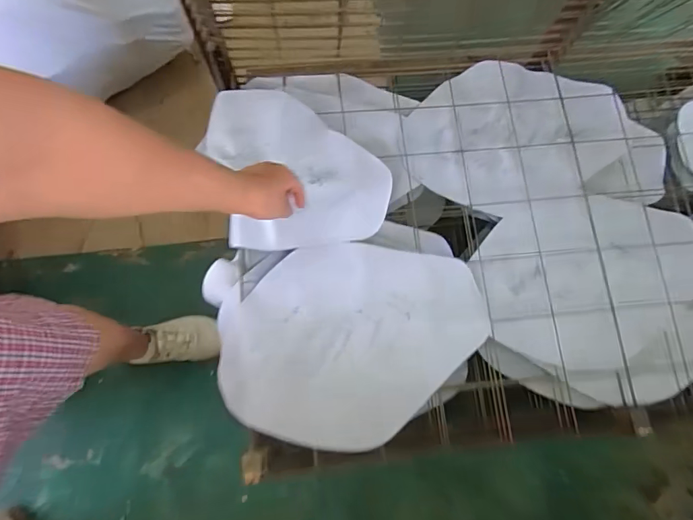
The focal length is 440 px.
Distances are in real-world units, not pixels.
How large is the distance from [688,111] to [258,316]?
888 millimetres

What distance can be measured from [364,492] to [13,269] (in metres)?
0.928

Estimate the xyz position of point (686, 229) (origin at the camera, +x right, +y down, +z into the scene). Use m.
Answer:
(0.581, -0.052, 0.754)

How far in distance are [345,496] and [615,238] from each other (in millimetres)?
712

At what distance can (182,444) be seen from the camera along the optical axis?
92.4 cm

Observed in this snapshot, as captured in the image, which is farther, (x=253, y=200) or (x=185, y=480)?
(x=185, y=480)

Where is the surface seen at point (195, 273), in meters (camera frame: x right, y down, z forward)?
(-0.349, 0.030, 1.020)

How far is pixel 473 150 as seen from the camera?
0.791 meters

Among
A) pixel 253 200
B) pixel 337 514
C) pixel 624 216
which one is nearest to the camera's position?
pixel 253 200

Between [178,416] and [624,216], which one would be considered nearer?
[624,216]

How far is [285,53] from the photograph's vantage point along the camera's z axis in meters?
0.771

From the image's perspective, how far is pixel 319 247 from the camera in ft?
2.350

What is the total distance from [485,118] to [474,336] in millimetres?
404

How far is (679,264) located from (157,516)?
108.2 centimetres

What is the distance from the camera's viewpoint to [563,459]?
903 millimetres

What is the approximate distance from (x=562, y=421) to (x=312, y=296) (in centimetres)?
46.1

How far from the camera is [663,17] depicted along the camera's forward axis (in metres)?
0.726

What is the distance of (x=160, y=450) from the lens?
92.4 centimetres

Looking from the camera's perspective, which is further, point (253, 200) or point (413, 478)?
point (413, 478)

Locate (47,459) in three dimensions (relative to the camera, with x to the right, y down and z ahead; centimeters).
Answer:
(-61.6, 41.1, 90.9)

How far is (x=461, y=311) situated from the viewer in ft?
2.303

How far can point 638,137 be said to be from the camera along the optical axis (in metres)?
0.804

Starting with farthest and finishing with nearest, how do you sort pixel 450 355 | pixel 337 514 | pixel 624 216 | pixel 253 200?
pixel 337 514 → pixel 624 216 → pixel 450 355 → pixel 253 200
